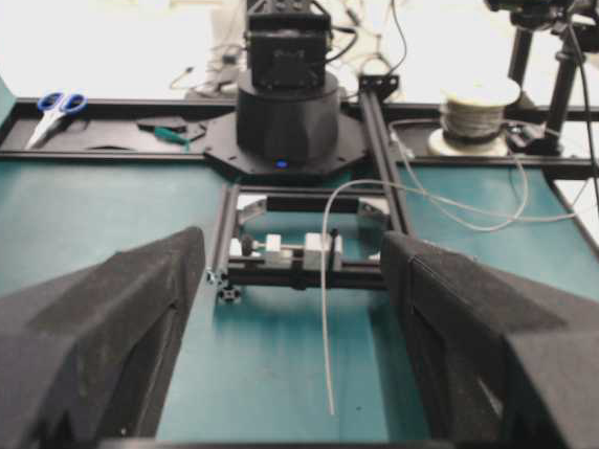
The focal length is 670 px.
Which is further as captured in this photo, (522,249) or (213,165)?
(213,165)

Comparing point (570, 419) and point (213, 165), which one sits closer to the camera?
point (570, 419)

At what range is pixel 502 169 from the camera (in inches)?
32.01

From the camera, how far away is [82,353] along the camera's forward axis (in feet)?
0.353

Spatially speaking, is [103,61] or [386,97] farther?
[103,61]

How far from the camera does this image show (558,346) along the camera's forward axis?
0.300 feet

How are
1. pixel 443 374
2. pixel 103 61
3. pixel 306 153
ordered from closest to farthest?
pixel 443 374 → pixel 306 153 → pixel 103 61

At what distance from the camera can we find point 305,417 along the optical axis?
0.477 meters

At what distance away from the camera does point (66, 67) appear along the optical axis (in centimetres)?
293.6

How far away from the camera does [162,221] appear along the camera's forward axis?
0.687 m

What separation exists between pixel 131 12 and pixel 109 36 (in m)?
0.473

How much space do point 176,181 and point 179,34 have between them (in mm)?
2849

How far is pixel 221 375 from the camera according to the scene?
0.507 meters

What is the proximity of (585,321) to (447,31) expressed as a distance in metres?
3.495

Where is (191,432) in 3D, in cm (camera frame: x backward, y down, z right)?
(-46.0, 14.4, -7.5)

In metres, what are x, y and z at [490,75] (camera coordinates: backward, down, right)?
(-0.848, -0.188, 0.242)

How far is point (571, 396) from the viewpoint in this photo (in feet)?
0.293

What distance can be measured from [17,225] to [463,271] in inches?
24.86

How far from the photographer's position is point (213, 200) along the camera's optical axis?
0.728m

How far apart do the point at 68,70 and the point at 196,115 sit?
2227 millimetres

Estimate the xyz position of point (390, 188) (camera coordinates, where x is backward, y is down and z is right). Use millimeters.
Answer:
(-692, -37, 93)

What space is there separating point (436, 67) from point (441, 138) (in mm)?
2164

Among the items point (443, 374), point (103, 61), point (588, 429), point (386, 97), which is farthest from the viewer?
point (103, 61)
